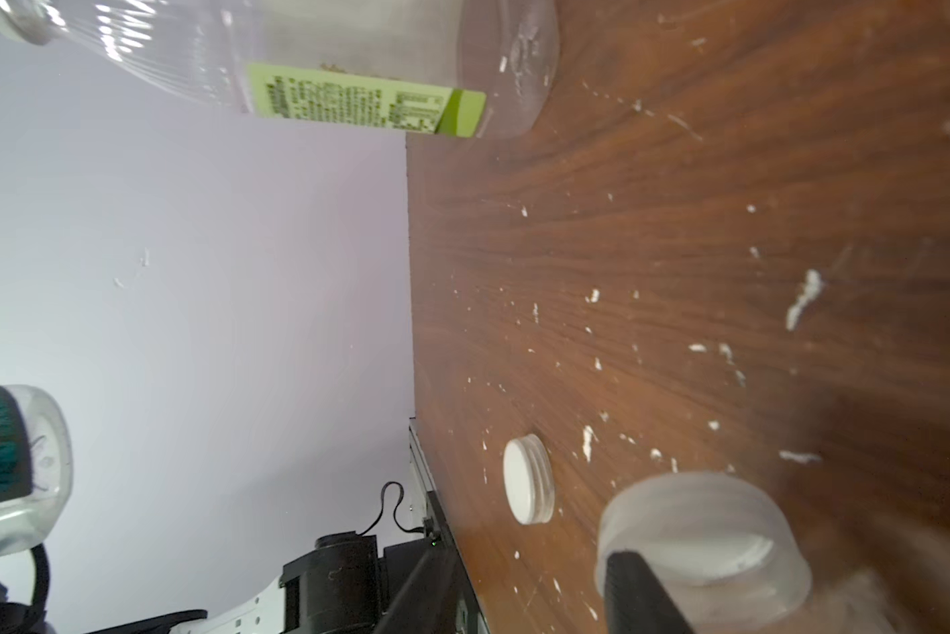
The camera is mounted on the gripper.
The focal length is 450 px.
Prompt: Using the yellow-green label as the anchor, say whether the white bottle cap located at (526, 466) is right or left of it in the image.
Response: Right.

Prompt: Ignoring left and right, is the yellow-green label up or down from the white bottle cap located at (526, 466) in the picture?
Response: Up.

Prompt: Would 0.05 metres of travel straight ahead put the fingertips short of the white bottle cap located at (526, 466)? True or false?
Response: True.

